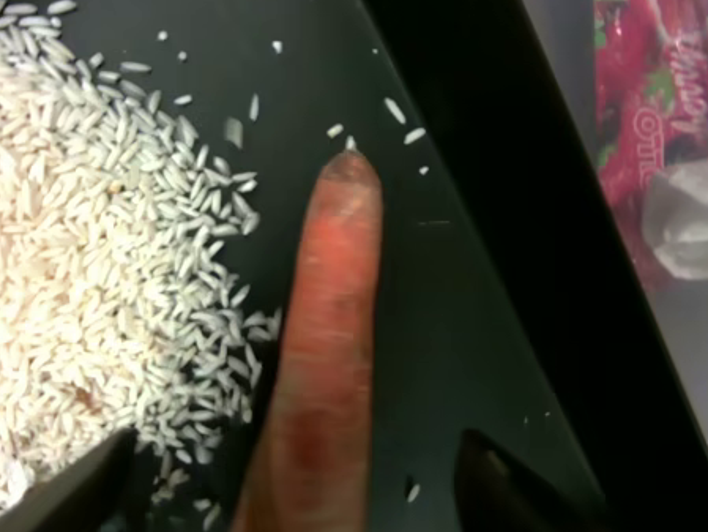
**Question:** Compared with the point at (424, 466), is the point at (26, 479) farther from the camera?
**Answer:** No

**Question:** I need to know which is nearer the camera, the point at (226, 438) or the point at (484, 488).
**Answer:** The point at (484, 488)

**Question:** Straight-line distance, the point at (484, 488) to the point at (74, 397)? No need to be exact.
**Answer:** 101 mm

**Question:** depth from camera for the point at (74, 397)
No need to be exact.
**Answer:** 124 mm

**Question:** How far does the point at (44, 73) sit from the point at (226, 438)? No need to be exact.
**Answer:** 104 mm

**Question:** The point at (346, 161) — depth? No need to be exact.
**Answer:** 131 mm

